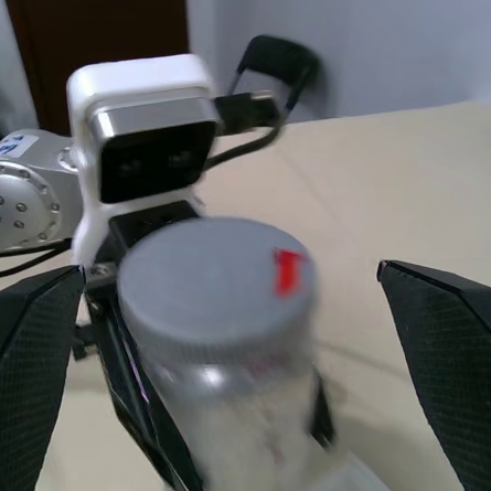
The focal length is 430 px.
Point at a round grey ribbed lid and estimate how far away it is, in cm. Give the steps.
Pixel: (202, 301)
Endpoints: (118, 291), (314, 288)
Size in the image = sqrt((314 - 118)^2 + (291 - 288)^2) = 196 px
True size: about 4.4 cm
Depth = focal length * true size / size in the image = 430 * 4.4 / 196 = 9.7 cm
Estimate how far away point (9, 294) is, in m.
0.080
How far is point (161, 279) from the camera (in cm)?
9.6
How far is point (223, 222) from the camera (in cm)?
11.6
